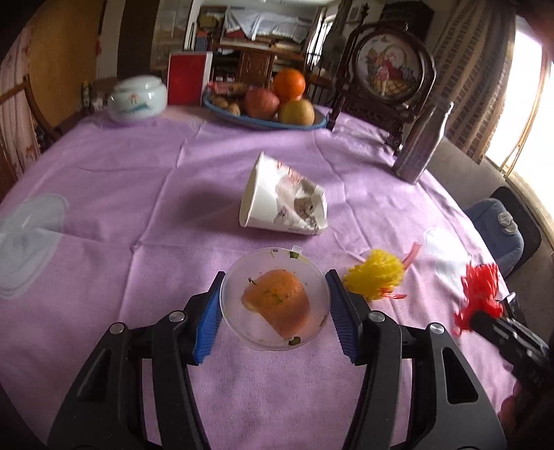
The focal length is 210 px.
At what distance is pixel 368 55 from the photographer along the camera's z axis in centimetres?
37.5

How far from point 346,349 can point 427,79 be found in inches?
24.86

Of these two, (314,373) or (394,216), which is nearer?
(314,373)

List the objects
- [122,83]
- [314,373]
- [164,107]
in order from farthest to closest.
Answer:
[164,107], [122,83], [314,373]

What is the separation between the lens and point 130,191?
0.666ft

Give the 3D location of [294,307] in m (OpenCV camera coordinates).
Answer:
(0.008, 0.042, 0.100)

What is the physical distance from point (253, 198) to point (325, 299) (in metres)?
0.107

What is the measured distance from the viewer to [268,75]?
0.942 meters

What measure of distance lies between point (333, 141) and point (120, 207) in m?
0.426

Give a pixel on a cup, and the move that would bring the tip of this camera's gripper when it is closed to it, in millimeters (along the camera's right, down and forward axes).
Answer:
(275, 298), offset (-1, 3, -29)

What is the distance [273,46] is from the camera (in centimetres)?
321.0

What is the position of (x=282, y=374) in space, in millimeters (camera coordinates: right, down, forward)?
(3, 104, 120)

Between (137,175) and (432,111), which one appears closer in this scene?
(137,175)

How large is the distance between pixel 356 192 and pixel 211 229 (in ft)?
0.711

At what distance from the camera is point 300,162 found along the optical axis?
1.082 feet

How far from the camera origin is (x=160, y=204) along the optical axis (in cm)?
20.1

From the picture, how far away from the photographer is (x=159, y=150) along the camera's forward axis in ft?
0.898

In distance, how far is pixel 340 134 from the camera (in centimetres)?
49.3
